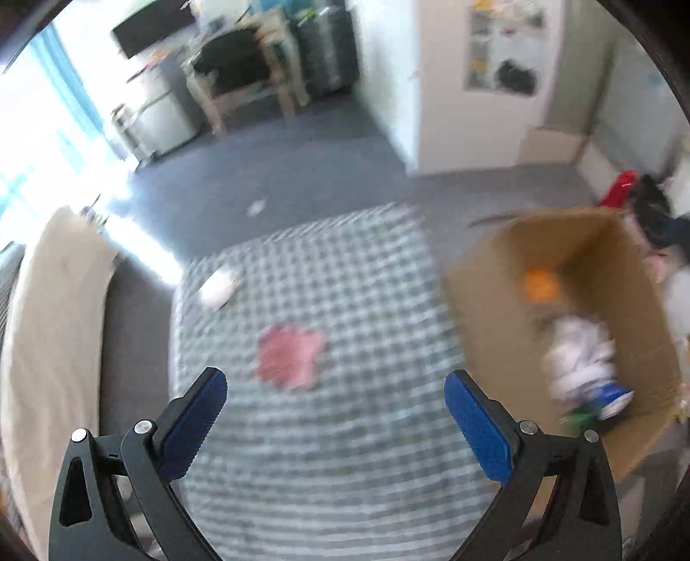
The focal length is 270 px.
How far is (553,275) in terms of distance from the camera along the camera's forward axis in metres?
0.313

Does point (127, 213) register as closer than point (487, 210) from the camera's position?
No

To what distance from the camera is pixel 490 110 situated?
75.1 cm

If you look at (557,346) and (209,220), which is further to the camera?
(209,220)

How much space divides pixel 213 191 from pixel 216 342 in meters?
1.267

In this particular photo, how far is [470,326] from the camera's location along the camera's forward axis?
0.250 metres

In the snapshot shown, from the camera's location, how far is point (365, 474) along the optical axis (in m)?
0.225

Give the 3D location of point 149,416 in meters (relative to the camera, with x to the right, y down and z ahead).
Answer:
(-0.760, 0.494, 0.803)

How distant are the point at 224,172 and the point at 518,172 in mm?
1635

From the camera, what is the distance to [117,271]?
3.903 feet

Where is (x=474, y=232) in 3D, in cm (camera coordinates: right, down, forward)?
(54.0, -24.2, 91.0)

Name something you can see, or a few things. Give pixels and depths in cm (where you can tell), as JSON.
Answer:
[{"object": "checked tablecloth", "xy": [337, 475], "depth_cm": 22.9}, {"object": "beige sofa", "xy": [52, 337]}, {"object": "cardboard box", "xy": [483, 302], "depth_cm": 22.8}]

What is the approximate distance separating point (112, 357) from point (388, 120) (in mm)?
1879

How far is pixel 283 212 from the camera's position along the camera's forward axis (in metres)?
1.101

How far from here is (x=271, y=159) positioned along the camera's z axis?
131.0 centimetres

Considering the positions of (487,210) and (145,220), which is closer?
(487,210)

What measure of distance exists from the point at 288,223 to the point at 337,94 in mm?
1367

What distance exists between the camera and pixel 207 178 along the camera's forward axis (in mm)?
1357
